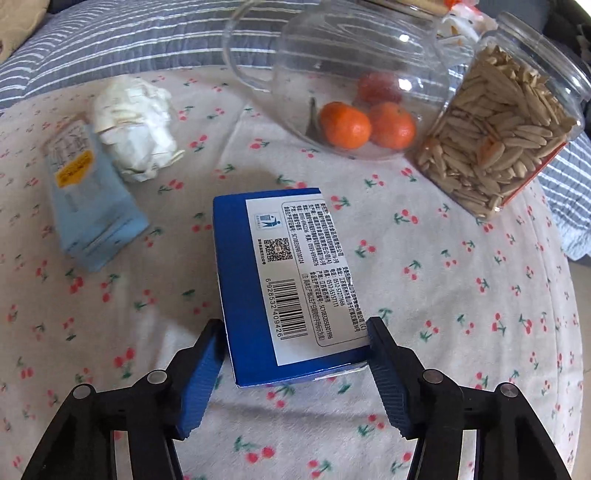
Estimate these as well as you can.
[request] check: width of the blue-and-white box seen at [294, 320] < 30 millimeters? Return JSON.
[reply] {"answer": false}
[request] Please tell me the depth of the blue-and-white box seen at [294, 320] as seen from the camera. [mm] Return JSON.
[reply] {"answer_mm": 99}
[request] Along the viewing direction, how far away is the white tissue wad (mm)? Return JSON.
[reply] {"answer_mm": 114}
